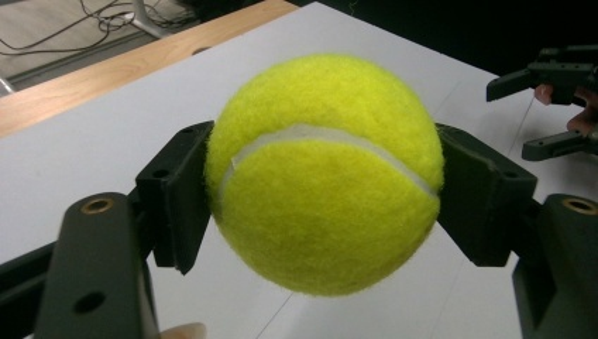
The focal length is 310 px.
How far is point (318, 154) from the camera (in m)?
0.055
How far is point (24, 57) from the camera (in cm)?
156.4
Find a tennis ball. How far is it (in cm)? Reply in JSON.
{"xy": [325, 161], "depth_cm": 5.5}
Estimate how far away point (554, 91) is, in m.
0.317
